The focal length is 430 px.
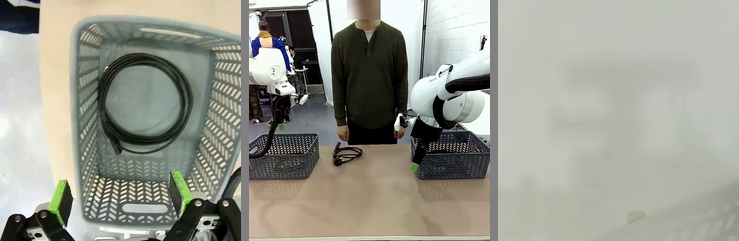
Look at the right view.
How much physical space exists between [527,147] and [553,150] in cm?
1.7

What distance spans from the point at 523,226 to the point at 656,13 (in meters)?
0.166

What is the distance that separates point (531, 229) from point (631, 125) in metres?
0.096

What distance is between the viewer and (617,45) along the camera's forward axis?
282mm

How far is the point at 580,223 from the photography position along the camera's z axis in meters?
0.285

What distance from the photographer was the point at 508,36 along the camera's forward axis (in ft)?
0.901

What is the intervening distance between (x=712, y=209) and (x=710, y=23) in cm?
12.7

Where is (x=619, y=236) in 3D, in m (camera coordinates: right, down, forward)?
(-0.001, 0.079, 0.288)

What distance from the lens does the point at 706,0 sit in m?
0.285

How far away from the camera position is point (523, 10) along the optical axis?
0.901 ft

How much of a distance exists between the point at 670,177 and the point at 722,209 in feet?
0.138

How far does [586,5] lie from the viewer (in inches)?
10.97

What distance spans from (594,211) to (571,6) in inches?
5.34

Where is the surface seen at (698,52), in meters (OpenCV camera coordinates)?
(0.052, -0.046, 0.287)

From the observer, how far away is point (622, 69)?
0.928 ft

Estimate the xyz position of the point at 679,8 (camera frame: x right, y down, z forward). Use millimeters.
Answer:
(39, -76, 287)

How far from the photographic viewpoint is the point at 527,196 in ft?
0.920

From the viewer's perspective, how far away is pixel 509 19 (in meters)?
0.274
